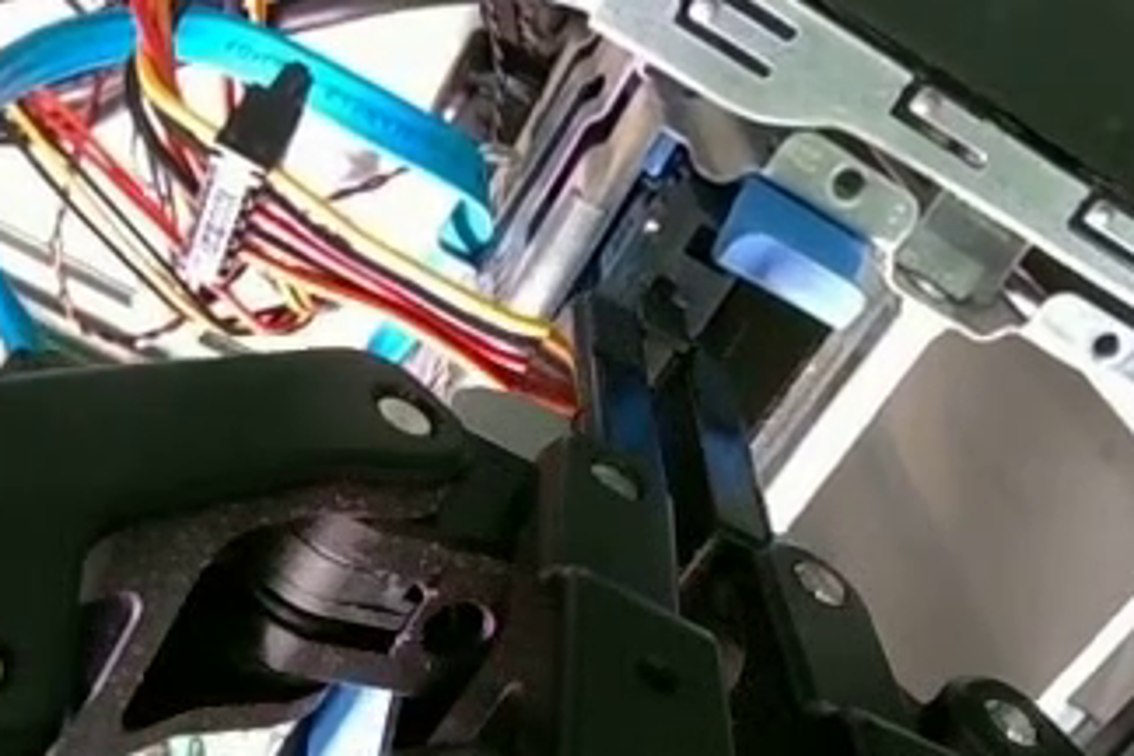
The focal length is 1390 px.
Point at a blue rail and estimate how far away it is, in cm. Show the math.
Location: (764, 260)
Edges: (726, 215), (862, 287)
Apparent size = sqrt((862 - 726)^2 + (287 - 215)^2) = 154 px
Real size: about 1.6 cm
Depth = focal length * real size / apparent size = 1390 * 1.6 / 154 = 14.4 cm
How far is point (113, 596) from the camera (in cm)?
9.1
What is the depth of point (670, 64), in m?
0.132
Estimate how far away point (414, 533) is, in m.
0.112
